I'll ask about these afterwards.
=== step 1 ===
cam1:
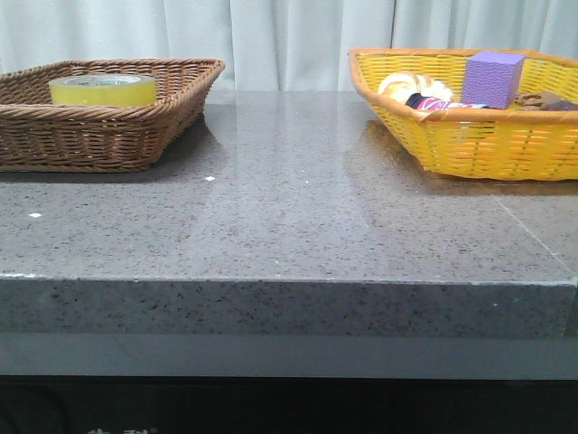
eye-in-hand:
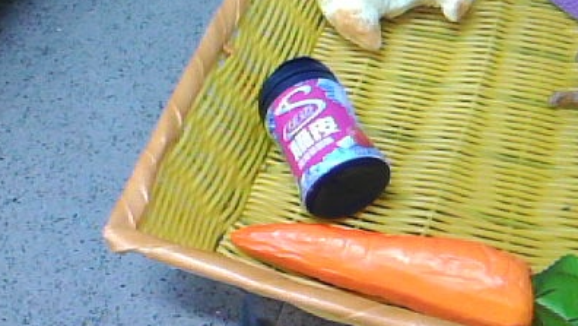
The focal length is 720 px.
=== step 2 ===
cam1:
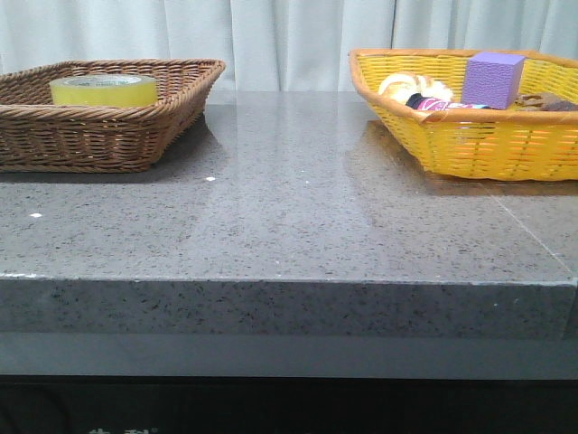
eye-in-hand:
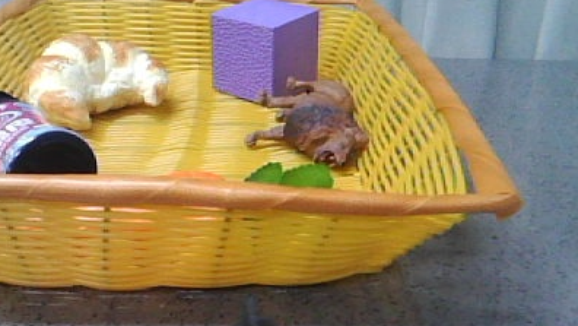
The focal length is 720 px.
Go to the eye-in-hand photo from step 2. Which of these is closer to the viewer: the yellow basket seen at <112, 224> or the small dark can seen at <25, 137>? the yellow basket
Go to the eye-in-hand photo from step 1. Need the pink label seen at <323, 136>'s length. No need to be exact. 3 in
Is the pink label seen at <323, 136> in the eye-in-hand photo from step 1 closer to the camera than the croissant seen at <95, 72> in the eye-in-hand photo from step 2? yes
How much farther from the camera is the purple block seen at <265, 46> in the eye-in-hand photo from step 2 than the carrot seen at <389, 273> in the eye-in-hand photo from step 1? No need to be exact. 7 in
